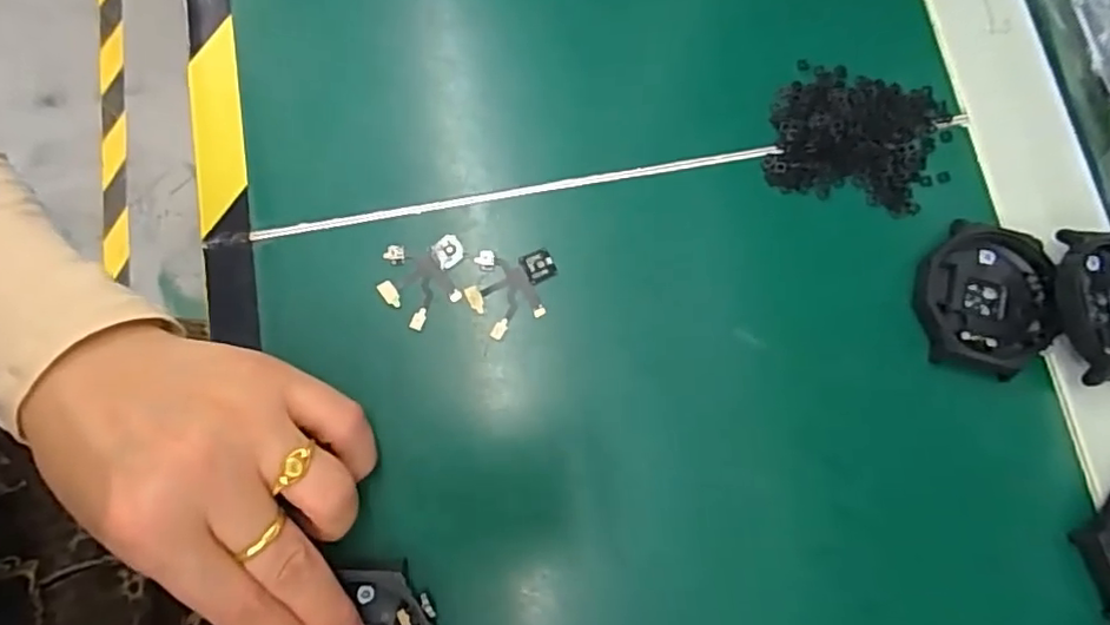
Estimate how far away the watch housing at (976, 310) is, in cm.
24.9
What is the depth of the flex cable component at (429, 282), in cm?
25.8
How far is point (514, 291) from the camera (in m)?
0.256
